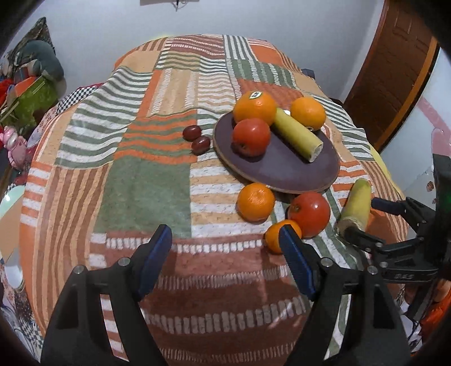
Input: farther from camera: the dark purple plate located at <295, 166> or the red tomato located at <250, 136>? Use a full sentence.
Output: Out of the dark purple plate located at <295, 166> and the red tomato located at <250, 136>, the one further from the camera is the dark purple plate.
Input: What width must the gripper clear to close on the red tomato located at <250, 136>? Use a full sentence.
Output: From the image, the width of the red tomato located at <250, 136> is estimated at 4.9 cm.
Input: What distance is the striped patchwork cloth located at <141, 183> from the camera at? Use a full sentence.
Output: The striped patchwork cloth located at <141, 183> is at a depth of 17.7 cm.
